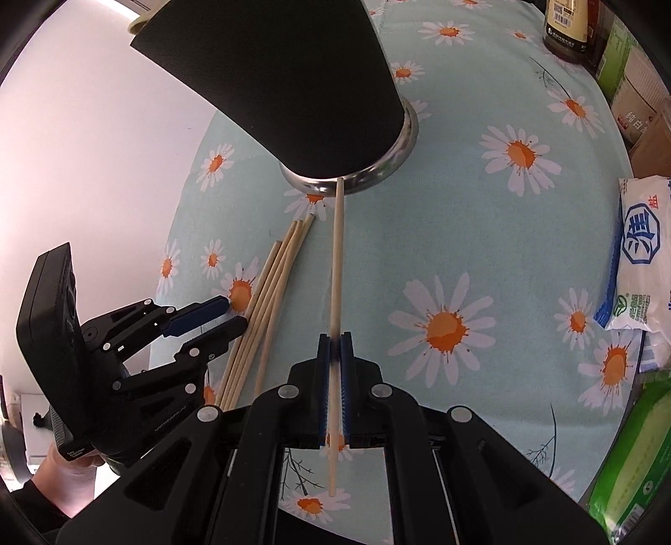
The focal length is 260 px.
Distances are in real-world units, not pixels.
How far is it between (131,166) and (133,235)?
37.0 centimetres

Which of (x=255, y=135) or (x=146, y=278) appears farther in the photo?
(x=146, y=278)

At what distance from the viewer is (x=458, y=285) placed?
5.47 inches

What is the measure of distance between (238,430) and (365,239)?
5.29 inches

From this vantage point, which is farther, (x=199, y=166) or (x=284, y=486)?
(x=199, y=166)

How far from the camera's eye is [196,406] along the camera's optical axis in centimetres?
12.0

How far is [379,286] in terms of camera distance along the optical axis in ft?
0.520

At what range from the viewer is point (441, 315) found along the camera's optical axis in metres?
0.141

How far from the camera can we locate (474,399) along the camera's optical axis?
0.406 ft

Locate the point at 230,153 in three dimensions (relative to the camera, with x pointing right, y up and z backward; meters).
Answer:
(-0.112, 0.137, -0.243)

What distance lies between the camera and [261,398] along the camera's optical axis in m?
0.074

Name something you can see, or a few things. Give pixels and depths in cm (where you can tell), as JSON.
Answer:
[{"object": "single chopstick", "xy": [337, 251]}, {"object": "cup", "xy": [293, 84], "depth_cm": 9.0}]

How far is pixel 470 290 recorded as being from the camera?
13.6 centimetres

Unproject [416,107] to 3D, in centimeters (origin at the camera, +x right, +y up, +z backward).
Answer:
(6.6, 13.6, -16.5)

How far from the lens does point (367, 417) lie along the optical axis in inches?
2.84

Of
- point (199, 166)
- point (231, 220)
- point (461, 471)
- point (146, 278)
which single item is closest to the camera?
point (461, 471)

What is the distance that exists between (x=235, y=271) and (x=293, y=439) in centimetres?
17.0

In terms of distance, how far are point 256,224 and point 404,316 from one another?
0.459 ft
